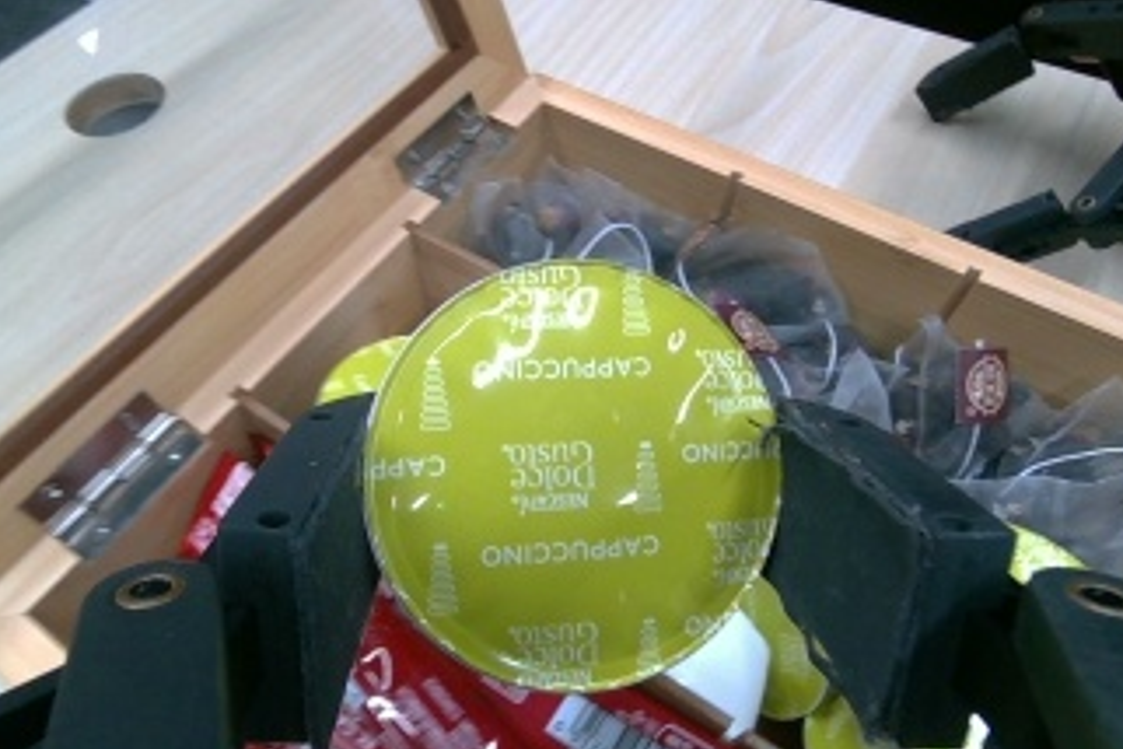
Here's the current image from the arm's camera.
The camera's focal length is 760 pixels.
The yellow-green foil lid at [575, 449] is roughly 4.7 centimetres across.
